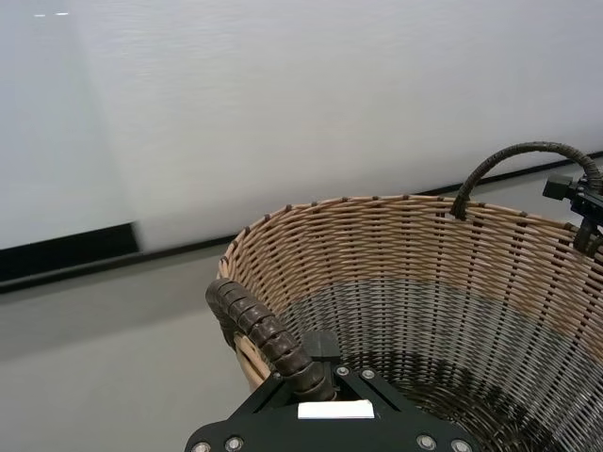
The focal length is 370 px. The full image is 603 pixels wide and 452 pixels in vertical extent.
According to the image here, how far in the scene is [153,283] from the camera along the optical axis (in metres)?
0.504

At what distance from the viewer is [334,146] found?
588 millimetres

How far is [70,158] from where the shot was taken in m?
0.405

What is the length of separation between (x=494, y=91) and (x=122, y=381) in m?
0.854

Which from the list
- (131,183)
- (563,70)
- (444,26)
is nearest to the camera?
(131,183)

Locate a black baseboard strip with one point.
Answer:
(71, 252)

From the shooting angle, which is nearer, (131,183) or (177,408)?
(131,183)

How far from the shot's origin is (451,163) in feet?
2.461

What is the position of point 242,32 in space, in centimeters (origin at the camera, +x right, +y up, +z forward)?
(-6.9, 25.1, 46.6)

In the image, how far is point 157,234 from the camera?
1.570ft

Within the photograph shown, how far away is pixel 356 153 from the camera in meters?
0.615

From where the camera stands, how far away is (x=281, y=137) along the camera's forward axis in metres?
0.536

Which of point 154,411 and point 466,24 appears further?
point 466,24

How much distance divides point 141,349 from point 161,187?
0.234 m

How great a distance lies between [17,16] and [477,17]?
0.694 meters

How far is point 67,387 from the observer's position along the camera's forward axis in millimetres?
478

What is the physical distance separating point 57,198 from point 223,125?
21.4cm

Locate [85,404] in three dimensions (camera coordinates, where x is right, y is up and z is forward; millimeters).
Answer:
(-287, -237, 496)
